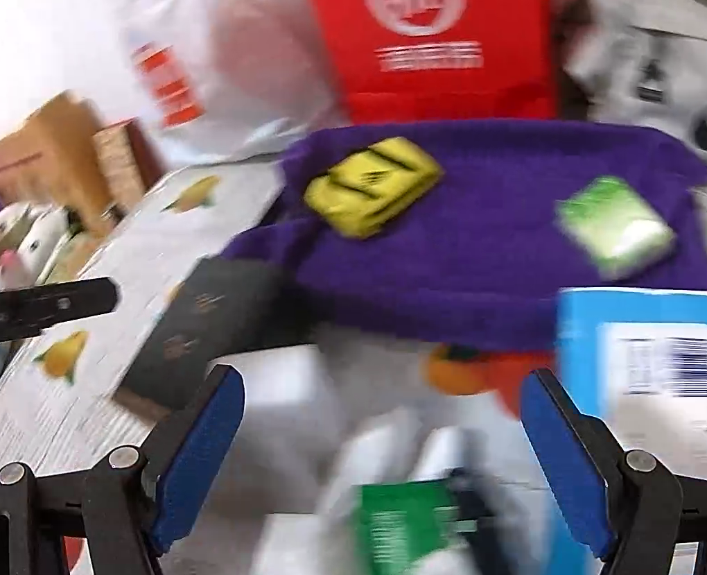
| spatial distance the surface at x=495, y=14 to the surface at x=224, y=79 | 267 mm |
| depth reading for the surface at x=50, y=219 | 1025 mm |
| depth at the surface at x=495, y=14 | 298 mm |
| the surface at x=332, y=162 camera range | 409 mm |
